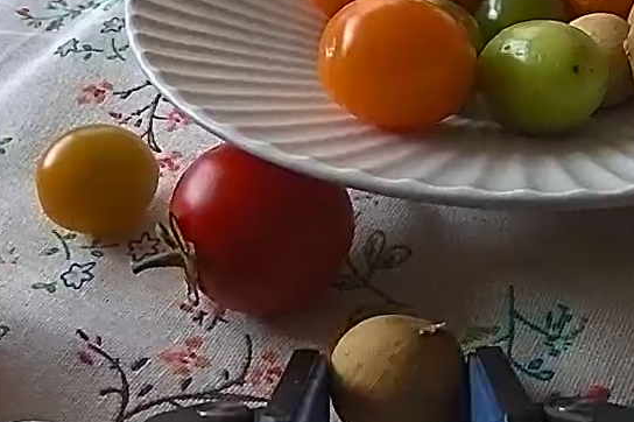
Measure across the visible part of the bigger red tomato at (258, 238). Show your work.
Actual span ≈ 3.9 cm
Endpoints: (169, 205), (339, 268)
Apparent span = √((339 − 169)² + (268 − 205)²) = 181 px
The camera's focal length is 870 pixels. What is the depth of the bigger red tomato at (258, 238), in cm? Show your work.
Distance = focal length × actual span / apparent span = 870 × 3.9 / 181 = 18.7 cm
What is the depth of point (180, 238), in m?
0.18
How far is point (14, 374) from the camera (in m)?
0.18
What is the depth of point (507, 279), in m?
0.19
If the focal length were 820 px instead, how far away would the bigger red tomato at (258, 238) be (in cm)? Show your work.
Distance = focal length × actual span / apparent span = 820 × 3.9 / 181 = 17.7 cm
